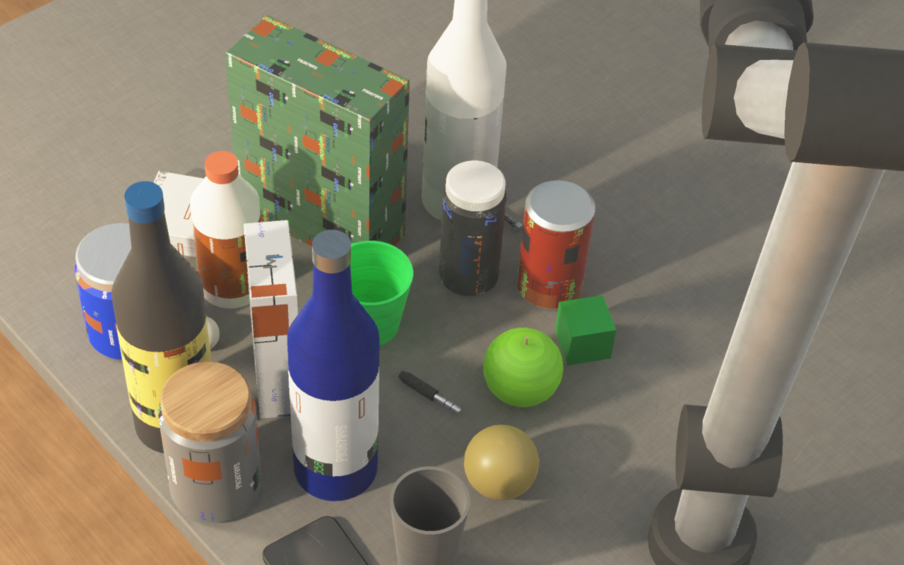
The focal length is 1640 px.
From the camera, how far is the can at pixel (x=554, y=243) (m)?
1.54 m or so.
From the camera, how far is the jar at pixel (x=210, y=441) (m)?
1.35 m or so.
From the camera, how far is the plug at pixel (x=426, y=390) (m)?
1.53 m or so.
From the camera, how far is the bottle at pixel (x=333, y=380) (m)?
1.32 m or so.
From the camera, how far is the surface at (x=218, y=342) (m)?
1.57 m or so.
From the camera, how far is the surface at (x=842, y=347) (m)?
1.60 m or so.
